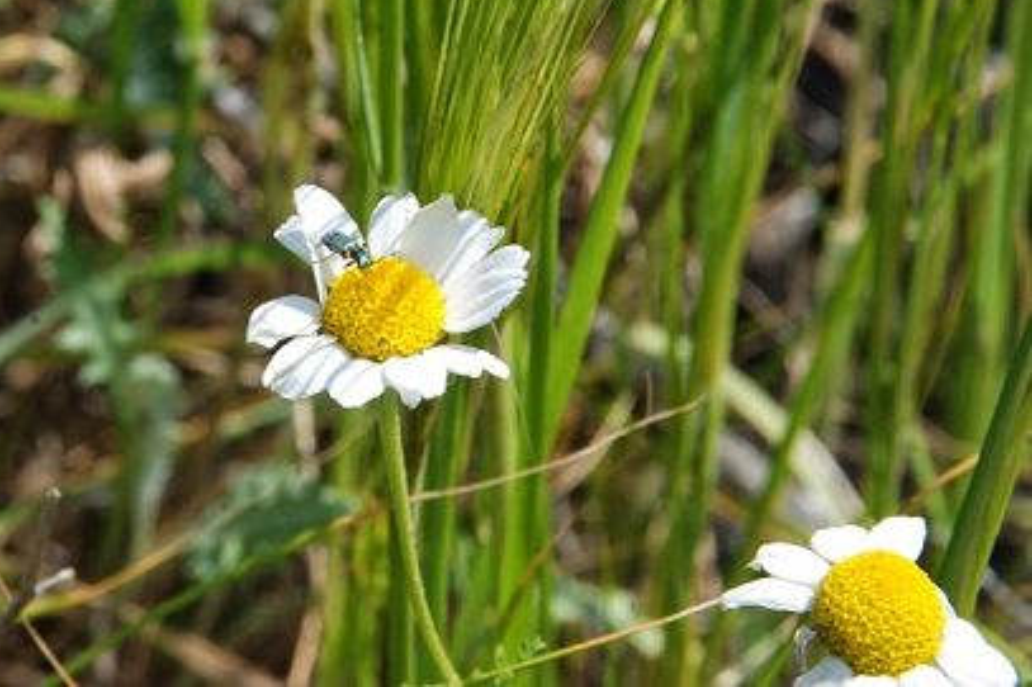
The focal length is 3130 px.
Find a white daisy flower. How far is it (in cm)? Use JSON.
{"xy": [386, 300], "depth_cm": 29.5}
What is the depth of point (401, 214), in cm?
30.2
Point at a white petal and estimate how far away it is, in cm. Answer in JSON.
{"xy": [305, 366], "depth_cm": 29.3}
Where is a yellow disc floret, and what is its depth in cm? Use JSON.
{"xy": [878, 614], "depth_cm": 29.4}
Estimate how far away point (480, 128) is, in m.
0.297
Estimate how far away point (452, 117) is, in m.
0.297
